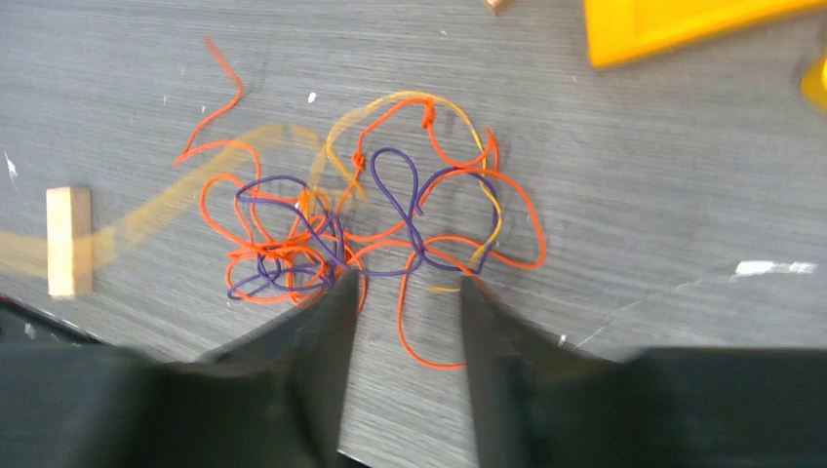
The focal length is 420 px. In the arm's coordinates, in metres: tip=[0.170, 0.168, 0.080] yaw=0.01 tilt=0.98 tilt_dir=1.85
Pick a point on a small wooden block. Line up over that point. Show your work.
Small wooden block: pixel (67, 199)
Where the gripper would land: (457, 275)
Error right in the image ≈ -0.274 m
Error up in the image ≈ 0.047 m
Image right, in the arm's axes = (cos(yaw), sin(yaw)) = (cos(0.01), sin(0.01)) = (1.000, 0.010)
Image up, in the arm's axes = (-sin(yaw), cos(yaw)) = (-0.010, 1.000)
Move = error right × image right + error up × image up = -0.274 × (1.000, 0.010) + 0.047 × (-0.010, 1.000) = (-0.274, 0.044) m
Goal = tip + move = (0.170, 0.168) + (-0.274, 0.044) = (-0.104, 0.212) m
Distance to move = √((-0.274)² + 0.044²) = 0.278 m
Lined up before the move (within 0.02 m)? 0.278 ≥ 0.02, so no
